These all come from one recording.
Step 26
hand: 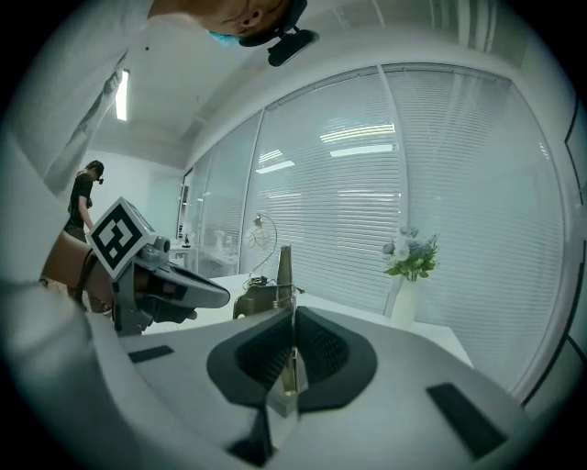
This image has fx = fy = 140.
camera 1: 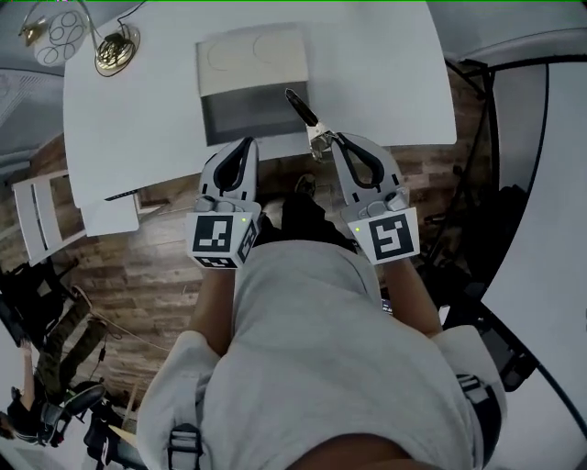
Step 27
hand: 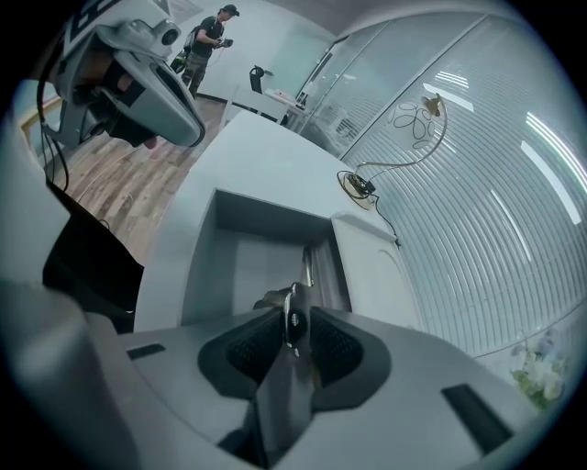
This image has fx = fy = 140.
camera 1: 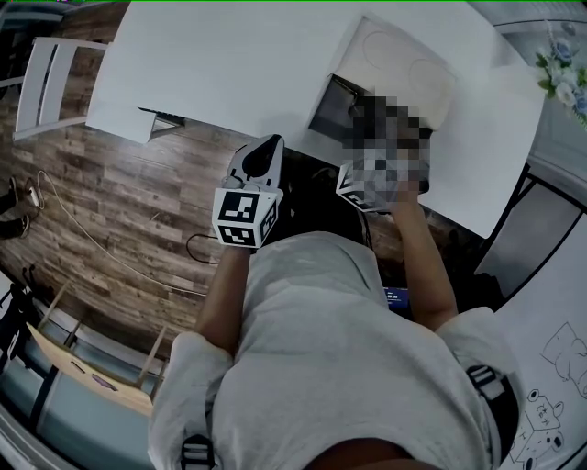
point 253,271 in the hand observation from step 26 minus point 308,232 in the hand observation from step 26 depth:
22.6 centimetres
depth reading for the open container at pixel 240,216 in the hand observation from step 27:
13.1 centimetres
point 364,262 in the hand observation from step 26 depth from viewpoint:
58.7 centimetres
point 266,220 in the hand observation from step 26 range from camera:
98.1 centimetres
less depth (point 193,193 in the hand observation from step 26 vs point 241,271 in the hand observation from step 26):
Point 241,271 in the hand observation from step 26
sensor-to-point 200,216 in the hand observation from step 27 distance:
14.3 centimetres
